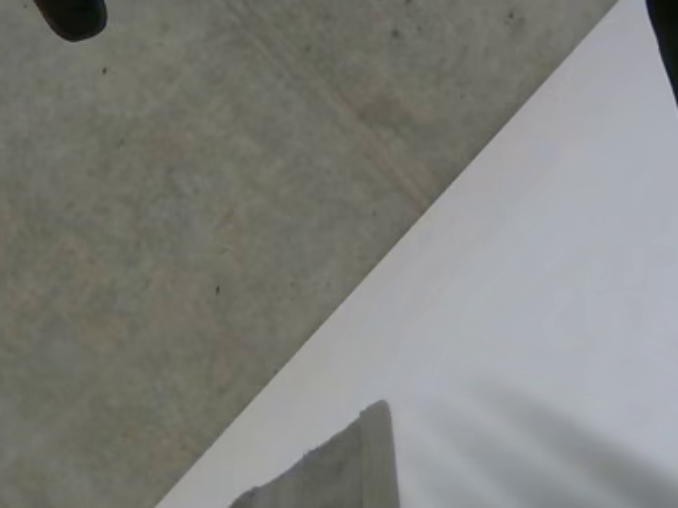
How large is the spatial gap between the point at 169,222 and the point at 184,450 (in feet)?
0.719

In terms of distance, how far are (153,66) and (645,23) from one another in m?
0.467

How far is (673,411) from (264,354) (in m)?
0.459

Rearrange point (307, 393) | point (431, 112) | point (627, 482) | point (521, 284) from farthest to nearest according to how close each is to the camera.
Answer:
point (431, 112) > point (307, 393) > point (521, 284) > point (627, 482)

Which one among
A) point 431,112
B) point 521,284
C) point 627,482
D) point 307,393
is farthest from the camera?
point 431,112

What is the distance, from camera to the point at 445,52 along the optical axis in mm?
715

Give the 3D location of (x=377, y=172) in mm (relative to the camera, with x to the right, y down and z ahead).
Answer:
(40, -84, 708)

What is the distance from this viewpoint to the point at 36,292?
24.91 inches

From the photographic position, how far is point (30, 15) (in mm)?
606

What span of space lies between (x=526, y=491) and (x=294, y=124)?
0.450 metres

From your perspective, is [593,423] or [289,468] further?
[289,468]

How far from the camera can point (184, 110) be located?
25.59 inches

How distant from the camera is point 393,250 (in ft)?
2.316

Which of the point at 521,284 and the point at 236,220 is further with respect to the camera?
the point at 236,220

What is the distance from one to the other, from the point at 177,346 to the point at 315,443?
21.7 cm

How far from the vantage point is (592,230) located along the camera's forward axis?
433 millimetres

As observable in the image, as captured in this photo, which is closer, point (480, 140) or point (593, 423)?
point (593, 423)

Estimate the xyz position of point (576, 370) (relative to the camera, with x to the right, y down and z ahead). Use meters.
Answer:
(0.118, 0.058, 0.350)

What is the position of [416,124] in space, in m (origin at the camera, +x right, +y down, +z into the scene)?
(0.081, -0.135, 0.715)

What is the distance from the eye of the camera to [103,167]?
63.6 centimetres

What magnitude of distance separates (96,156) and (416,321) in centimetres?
33.0

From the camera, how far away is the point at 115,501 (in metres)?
0.671

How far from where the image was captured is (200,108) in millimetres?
654
